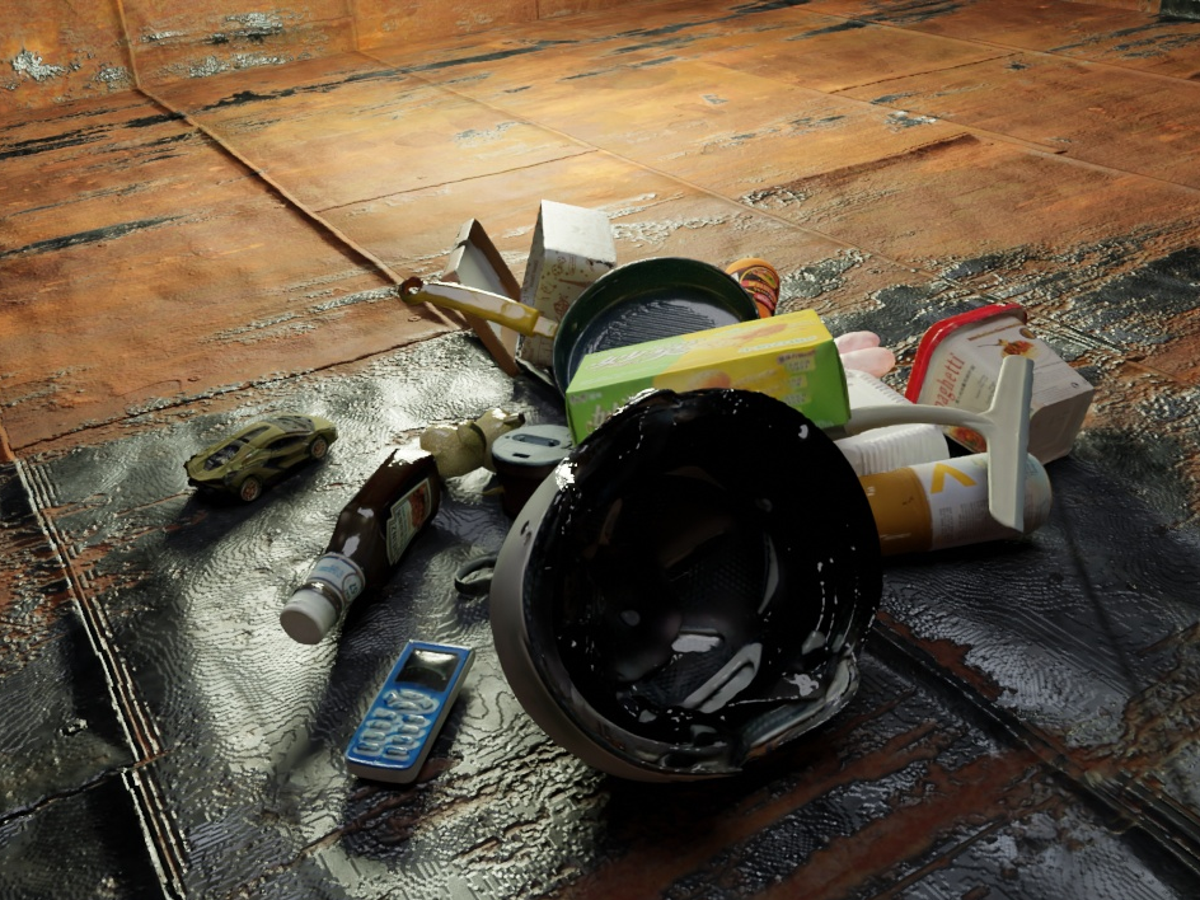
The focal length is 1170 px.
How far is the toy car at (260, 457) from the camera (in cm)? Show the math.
Endpoints: (197, 490), (329, 419)
Actual size ≈ 13.9 cm
Size in the image = √((329 - 197)² + (490 - 419)²) = 150 px
Distance from the camera = focal length × actual size / size in the image = 1170 × 13.9 / 150 = 108.4 cm
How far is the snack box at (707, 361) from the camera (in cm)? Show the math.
Endpoints: (565, 389), (844, 375)
Actual size ≈ 22.6 cm
Size in the image = √((844 - 565)² + (389 - 375)²) = 279 px
Distance from the camera = focal length × actual size / size in the image = 1170 × 22.6 / 279 = 94.8 cm
